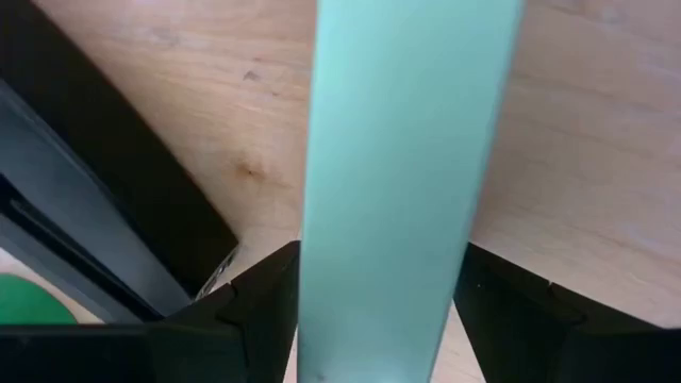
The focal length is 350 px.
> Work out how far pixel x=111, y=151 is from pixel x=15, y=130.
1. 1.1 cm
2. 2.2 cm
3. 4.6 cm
2
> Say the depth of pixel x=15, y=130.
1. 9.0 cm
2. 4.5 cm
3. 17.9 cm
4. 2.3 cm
1
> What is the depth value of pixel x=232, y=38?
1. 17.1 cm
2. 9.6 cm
2
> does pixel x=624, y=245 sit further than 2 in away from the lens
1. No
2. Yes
2
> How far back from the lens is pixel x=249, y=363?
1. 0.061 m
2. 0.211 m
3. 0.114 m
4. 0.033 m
1
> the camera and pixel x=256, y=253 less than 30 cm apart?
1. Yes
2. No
1
